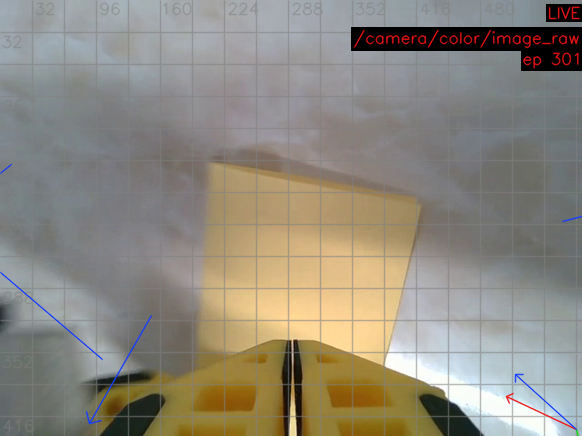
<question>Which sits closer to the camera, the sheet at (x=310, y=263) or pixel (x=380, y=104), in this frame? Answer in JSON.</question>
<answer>{"answer": "pixel (x=380, y=104)"}</answer>
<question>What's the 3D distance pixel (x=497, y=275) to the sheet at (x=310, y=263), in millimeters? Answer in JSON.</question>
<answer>{"answer_mm": 71}</answer>
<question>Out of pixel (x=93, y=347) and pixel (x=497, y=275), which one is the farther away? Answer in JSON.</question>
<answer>{"answer": "pixel (x=93, y=347)"}</answer>
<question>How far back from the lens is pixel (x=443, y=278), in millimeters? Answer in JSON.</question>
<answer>{"answer_mm": 131}</answer>
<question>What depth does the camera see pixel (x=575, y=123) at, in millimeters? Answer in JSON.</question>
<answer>{"answer_mm": 108}</answer>
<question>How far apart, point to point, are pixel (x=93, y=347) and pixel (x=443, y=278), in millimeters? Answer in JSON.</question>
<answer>{"answer_mm": 231}</answer>
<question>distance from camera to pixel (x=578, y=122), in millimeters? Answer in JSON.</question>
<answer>{"answer_mm": 108}</answer>
